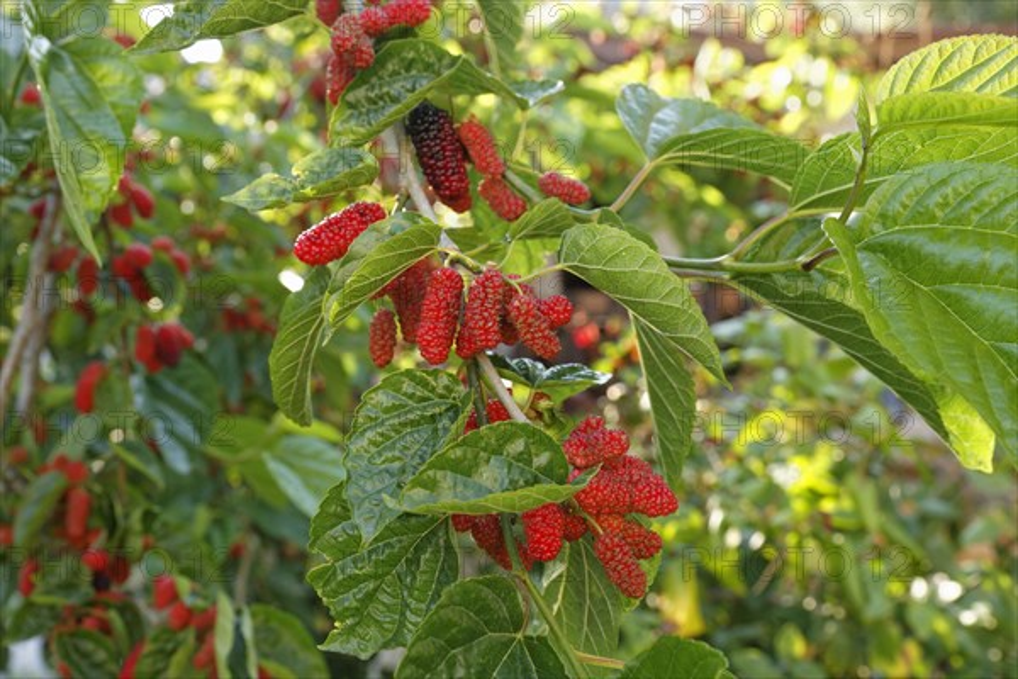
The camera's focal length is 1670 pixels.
closer to camera (the red mulberry fruit @ [440, 155] vs the green leaf @ [85, 117]): The red mulberry fruit
longest extent of the red mulberry fruit @ [440, 155]: 31 mm
width across the red mulberry fruit @ [440, 155]: 13 mm
